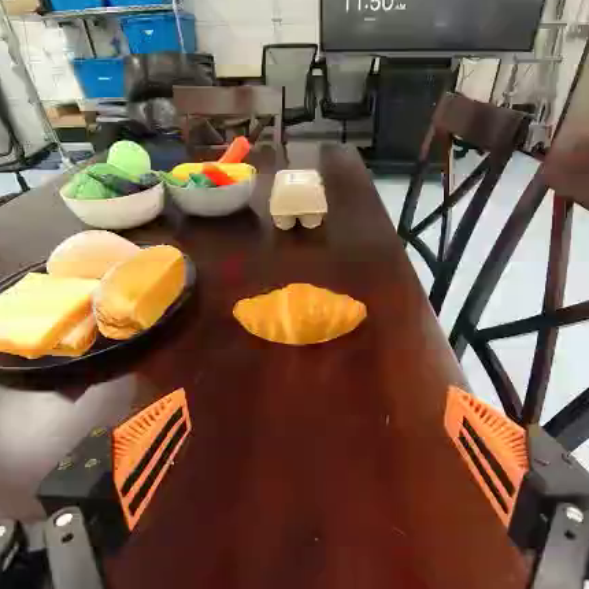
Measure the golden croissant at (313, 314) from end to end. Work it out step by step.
True size: about 14.7 cm
Opposite edges: (233, 314), (366, 314)
Size in pixels = 366 - 233 = 133 px
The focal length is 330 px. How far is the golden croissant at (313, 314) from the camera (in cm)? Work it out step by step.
Depth = focal length * true size / size in pixels = 330 * 14.7 / 133 = 36.5 cm
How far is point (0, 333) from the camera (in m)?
0.312
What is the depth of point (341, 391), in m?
0.307
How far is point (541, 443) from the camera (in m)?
0.124
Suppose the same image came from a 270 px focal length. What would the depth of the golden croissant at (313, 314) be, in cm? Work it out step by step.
Depth = focal length * true size / size in pixels = 270 * 14.7 / 133 = 29.8 cm
